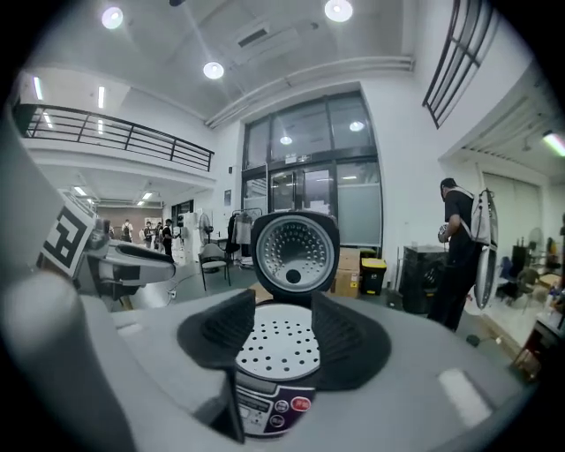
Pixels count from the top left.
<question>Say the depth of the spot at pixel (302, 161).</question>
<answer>2.84 m</answer>
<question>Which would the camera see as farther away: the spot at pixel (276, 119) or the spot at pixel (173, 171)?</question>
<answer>The spot at pixel (276, 119)</answer>
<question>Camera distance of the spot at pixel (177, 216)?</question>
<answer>5.61 m</answer>
